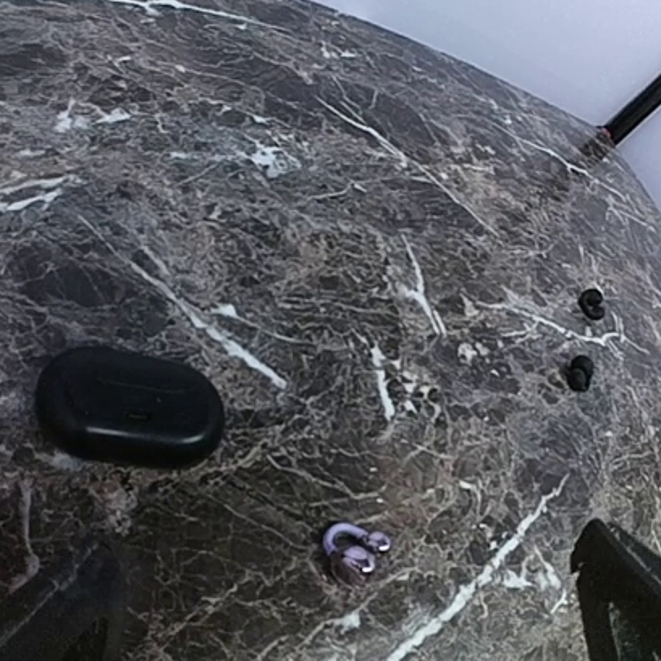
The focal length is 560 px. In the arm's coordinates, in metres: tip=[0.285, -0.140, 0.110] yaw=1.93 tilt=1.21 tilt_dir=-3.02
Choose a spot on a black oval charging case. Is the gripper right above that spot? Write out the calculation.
Black oval charging case: pixel (112, 406)
Where the gripper would land: (190, 611)
Offset right in the image ≈ -0.041 m
Offset up in the image ≈ 0.057 m
Image right, in the arm's axes = (cos(yaw), sin(yaw)) = (cos(1.93), sin(1.93)) = (-0.352, 0.936)
Image up, in the arm's axes = (-sin(yaw), cos(yaw)) = (-0.936, -0.352)
Move = offset right × image right + offset up × image up = -0.041 × (-0.352, 0.936) + 0.057 × (-0.936, -0.352) = (-0.039, -0.058) m
New position = tip + move = (0.285, -0.140) + (-0.039, -0.058) = (0.246, -0.198) m
Length of the move = √((-0.039)² + (-0.058)²) = 0.070 m
Lined up (within 0.02 m)? 0.070 ≥ 0.02, so no
